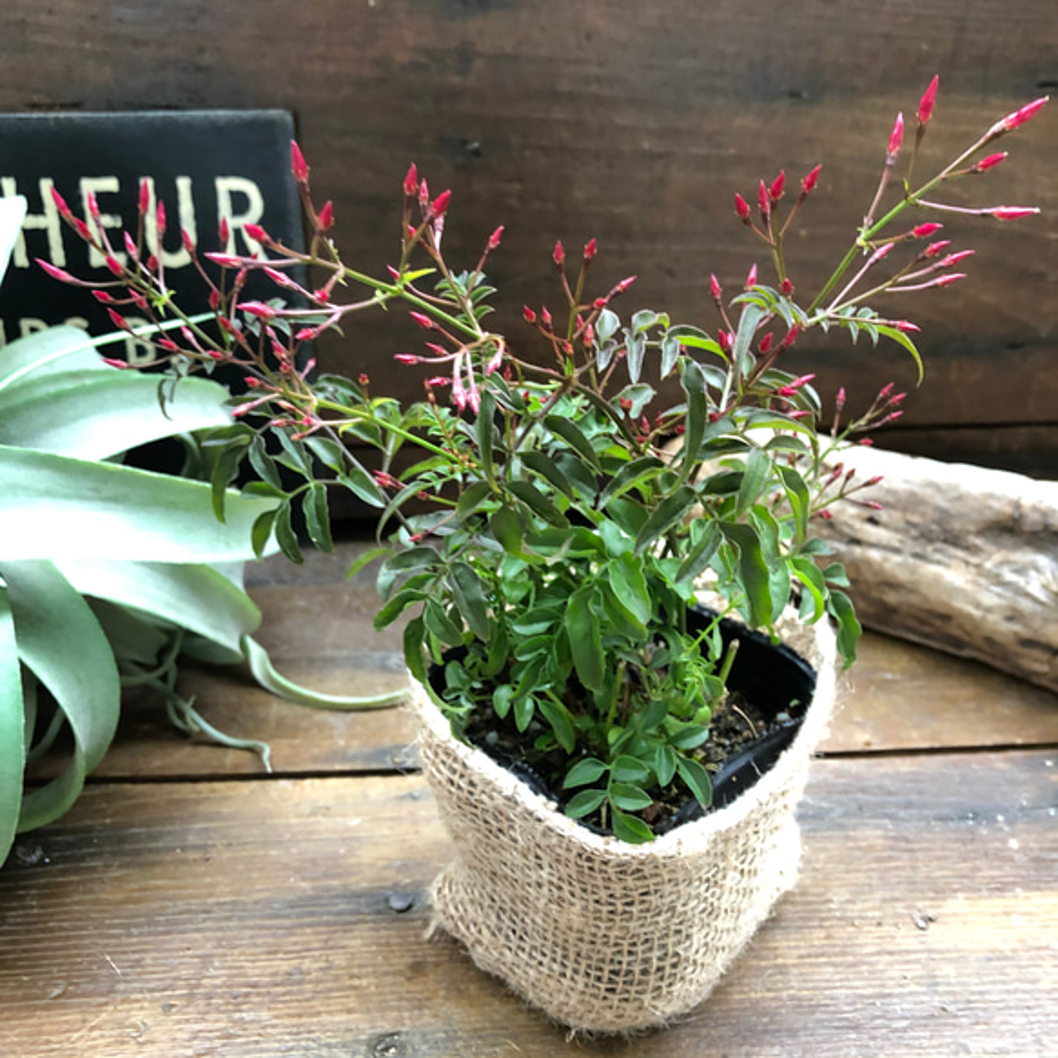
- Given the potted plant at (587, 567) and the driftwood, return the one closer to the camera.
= potted plant
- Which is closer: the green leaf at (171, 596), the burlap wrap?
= burlap wrap
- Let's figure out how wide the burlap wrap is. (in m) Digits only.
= 0.108
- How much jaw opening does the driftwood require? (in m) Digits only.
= 0.072
